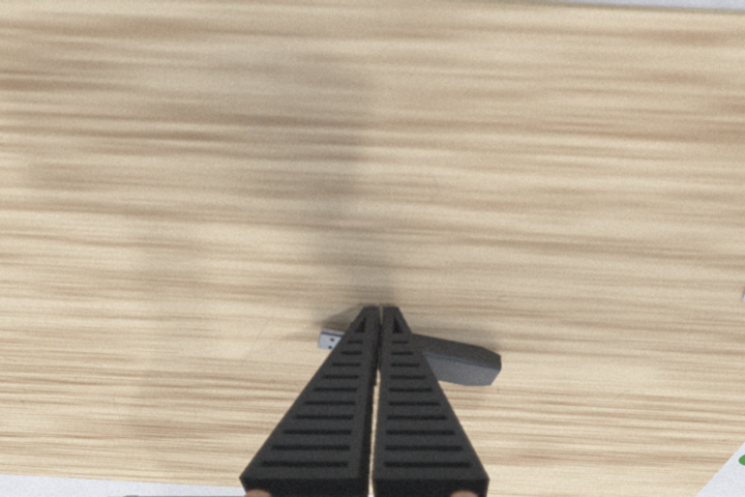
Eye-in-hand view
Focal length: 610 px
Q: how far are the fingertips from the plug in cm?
2.0 cm
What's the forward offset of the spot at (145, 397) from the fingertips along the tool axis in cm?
0.8 cm
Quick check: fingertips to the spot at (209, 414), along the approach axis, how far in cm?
0.8 cm
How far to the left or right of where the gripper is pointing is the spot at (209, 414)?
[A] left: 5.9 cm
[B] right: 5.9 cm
[A] left: 5.9 cm
